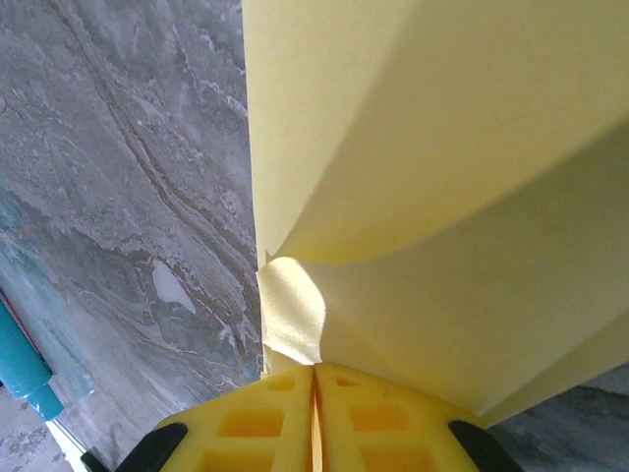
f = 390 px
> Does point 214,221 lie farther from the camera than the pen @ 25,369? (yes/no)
no
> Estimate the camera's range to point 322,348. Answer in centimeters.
8.6
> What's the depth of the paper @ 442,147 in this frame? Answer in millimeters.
53
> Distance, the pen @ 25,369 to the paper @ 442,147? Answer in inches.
16.6
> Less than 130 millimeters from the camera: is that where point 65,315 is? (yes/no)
no
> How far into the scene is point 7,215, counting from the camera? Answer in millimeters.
217
